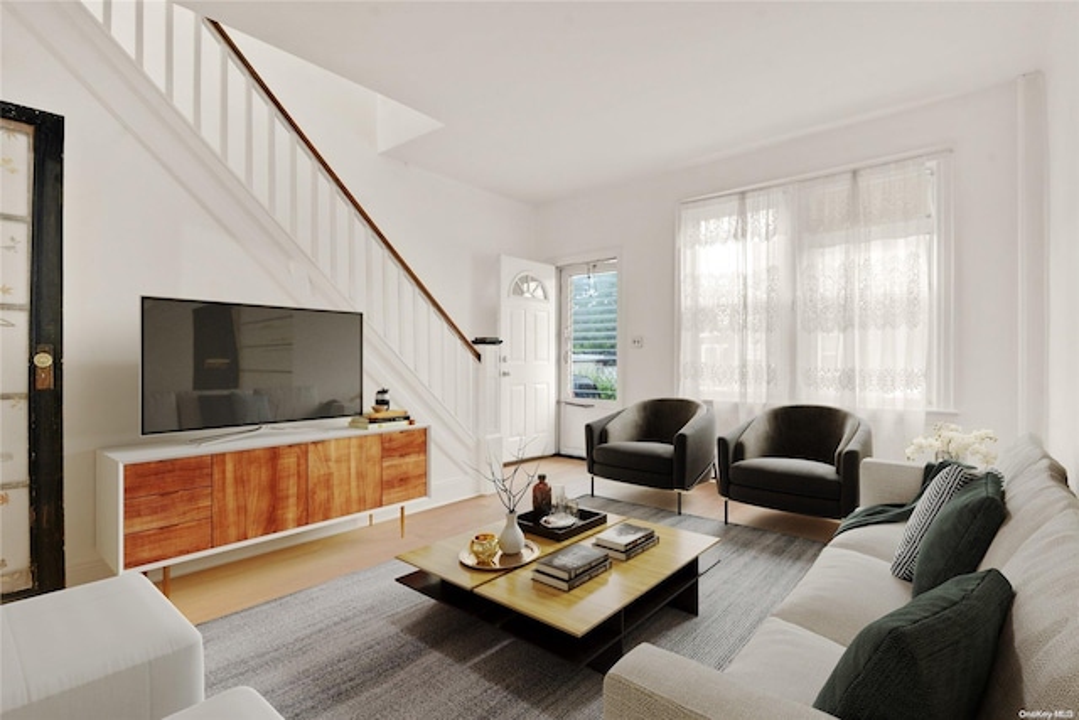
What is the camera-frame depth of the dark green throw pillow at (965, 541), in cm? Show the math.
Edges: (987, 471), (916, 596)
Physical span parallel to the image plane ≈ 39.3 cm
Apparent span = √((987 − 916)² + (596 − 471)²) = 144 px
Focal length ≈ 530 px
Distance = focal length × physical span ÷ apparent span = 530 × 39.3 ÷ 144 = 144.6 cm
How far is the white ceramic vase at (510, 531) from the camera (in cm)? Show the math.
Edges: (507, 513), (517, 554)
Physical span parallel to the image plane ≈ 17.2 cm
Apparent span = √((517 − 507)² + (554 − 513)²) = 42 px
Distance = focal length × physical span ÷ apparent span = 530 × 17.2 ÷ 42 = 217.0 cm
